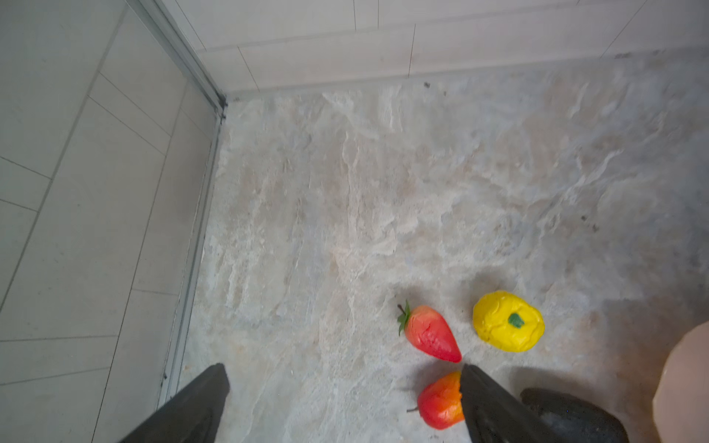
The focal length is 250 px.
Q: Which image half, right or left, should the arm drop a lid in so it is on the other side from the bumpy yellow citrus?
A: left
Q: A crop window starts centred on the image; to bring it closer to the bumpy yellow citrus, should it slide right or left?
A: right
